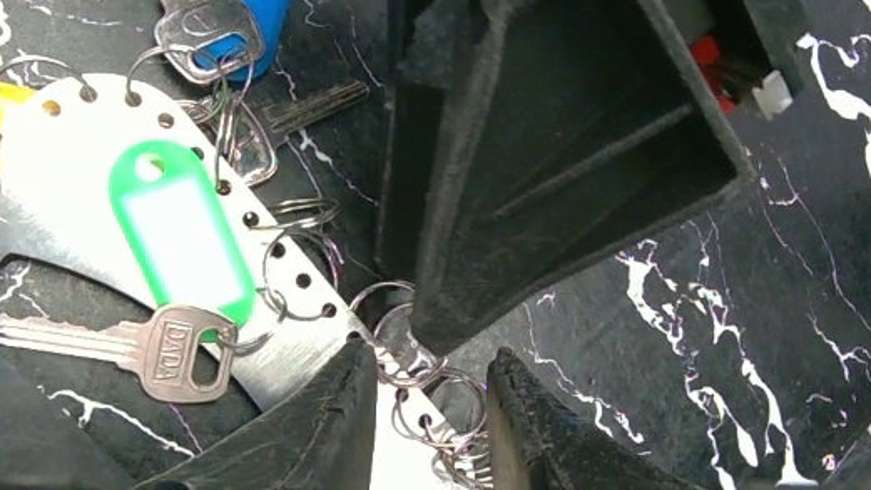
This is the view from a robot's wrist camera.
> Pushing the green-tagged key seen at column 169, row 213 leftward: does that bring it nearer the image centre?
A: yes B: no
B
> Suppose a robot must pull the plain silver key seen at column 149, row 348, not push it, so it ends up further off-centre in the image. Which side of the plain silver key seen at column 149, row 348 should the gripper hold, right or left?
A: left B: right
A
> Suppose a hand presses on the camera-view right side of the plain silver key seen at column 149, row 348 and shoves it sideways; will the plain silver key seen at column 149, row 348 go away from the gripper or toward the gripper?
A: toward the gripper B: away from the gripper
B
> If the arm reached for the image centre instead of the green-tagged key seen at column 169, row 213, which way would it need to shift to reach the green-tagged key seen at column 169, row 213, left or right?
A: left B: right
A
